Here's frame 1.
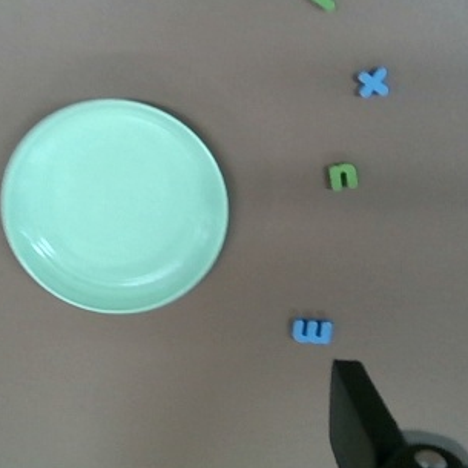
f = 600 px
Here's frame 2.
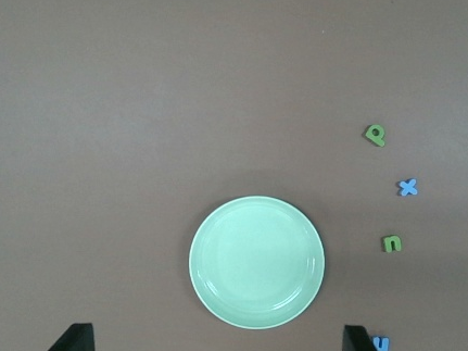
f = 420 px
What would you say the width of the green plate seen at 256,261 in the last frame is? 0.201 meters
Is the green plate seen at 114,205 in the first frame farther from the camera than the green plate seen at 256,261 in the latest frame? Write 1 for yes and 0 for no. 0
